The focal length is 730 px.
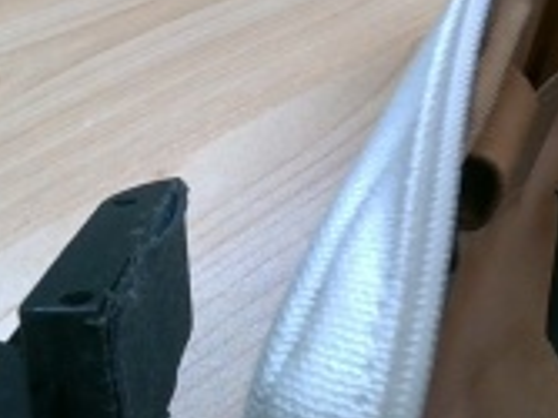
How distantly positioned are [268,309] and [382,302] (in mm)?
118

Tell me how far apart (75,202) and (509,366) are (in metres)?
0.123

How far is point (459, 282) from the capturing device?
186 mm

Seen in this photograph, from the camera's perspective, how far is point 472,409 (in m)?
0.166

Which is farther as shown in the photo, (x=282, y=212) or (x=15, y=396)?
(x=282, y=212)

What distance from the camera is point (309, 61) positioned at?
25.3 centimetres

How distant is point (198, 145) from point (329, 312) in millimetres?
156

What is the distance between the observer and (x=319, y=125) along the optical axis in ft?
0.764

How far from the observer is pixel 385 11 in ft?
0.911

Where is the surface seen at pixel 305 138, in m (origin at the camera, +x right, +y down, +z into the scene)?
(0.009, -0.022, 0.228)

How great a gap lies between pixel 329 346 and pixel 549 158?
167 mm

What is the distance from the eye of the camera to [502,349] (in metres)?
0.176

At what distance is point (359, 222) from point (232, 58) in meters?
0.183

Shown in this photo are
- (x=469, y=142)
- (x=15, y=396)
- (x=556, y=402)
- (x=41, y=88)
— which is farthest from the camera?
(x=41, y=88)

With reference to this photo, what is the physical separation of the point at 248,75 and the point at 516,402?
0.137 m

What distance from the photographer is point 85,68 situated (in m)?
0.239

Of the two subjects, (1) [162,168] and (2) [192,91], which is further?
(2) [192,91]

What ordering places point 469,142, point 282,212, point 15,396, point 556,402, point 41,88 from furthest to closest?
point 41,88
point 282,212
point 556,402
point 469,142
point 15,396

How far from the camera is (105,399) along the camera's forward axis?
0.256 feet

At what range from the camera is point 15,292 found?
182 mm

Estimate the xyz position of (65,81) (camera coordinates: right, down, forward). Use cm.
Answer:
(-6.7, -4.0, 23.4)

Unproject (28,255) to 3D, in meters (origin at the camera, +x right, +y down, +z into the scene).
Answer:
(-0.064, 0.012, 0.190)

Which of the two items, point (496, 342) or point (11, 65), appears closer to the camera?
point (496, 342)
